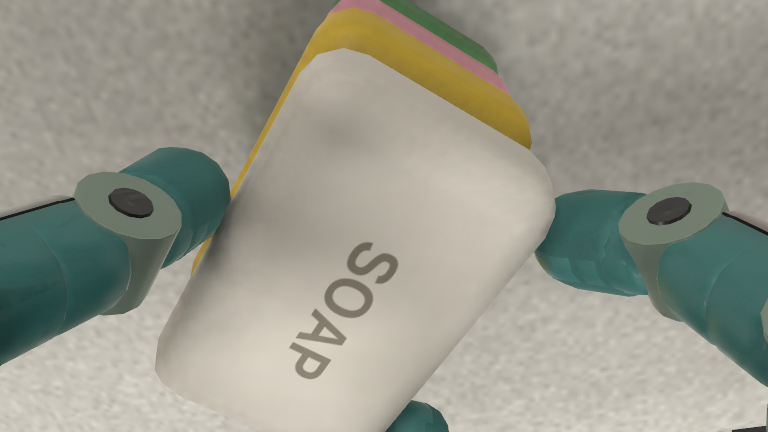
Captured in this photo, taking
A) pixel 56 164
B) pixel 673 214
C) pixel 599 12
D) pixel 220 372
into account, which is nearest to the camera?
pixel 673 214

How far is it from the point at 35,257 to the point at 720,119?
199mm

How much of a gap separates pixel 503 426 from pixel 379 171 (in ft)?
0.65

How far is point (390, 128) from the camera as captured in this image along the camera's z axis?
10.3 cm

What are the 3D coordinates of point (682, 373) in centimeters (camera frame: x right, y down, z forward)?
(11.7, 6.2, 25.6)

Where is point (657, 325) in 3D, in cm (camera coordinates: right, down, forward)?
(10.3, 4.1, 24.5)

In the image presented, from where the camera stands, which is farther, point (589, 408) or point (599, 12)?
point (589, 408)

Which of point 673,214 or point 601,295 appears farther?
point 601,295

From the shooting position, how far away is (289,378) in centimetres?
12.7

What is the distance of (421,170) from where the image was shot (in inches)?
4.15

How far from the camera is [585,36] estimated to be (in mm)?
196

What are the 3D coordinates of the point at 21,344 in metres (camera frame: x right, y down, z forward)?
(-0.044, 0.016, 0.079)

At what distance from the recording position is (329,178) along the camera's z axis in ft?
0.35

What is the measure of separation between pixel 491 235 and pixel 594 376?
173 mm

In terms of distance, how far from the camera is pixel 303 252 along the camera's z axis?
11.3 centimetres

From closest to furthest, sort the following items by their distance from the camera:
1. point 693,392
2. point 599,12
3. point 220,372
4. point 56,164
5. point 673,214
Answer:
point 673,214 < point 220,372 < point 599,12 < point 56,164 < point 693,392

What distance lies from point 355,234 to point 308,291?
0.01 metres

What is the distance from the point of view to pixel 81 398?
0.895 ft

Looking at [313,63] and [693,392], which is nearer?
[313,63]

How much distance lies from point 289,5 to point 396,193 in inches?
4.32

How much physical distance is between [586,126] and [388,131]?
0.12 metres

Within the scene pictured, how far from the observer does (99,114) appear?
21.3 cm

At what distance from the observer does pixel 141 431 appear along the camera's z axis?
11.06 inches
